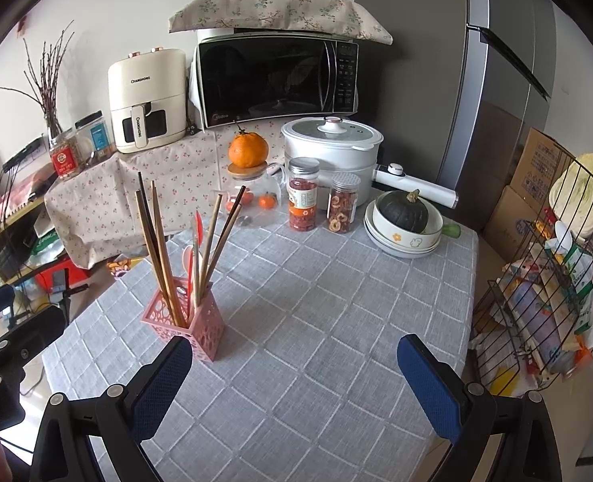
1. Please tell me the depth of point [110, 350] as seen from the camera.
299 mm
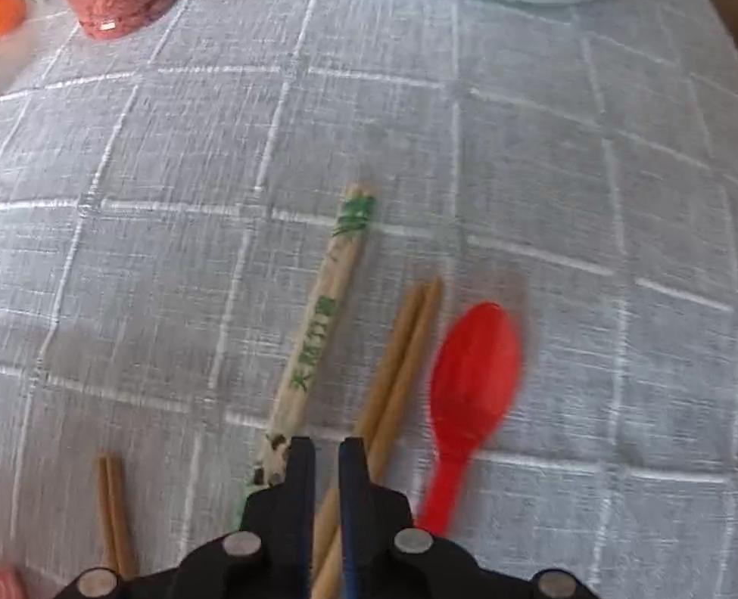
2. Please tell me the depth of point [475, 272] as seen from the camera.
158 mm
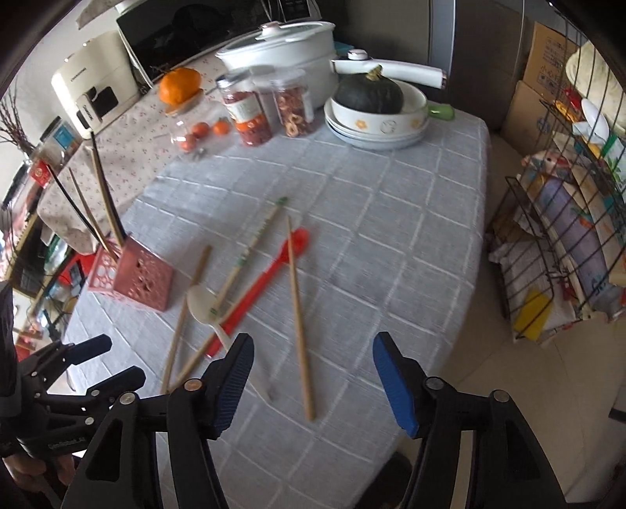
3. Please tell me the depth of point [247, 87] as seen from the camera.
282 mm
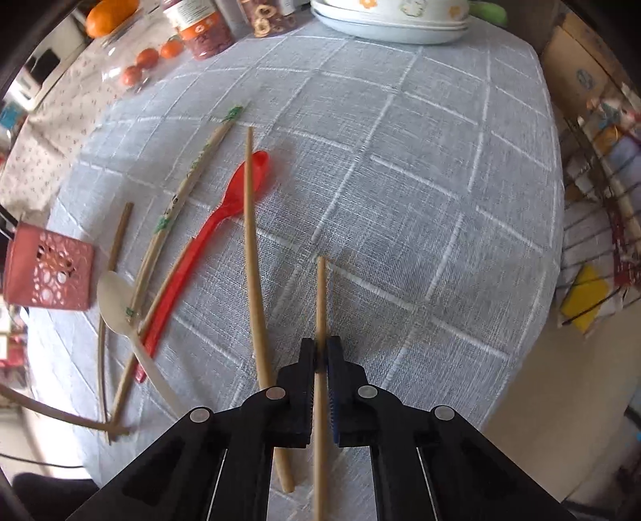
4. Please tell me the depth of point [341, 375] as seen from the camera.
90 mm
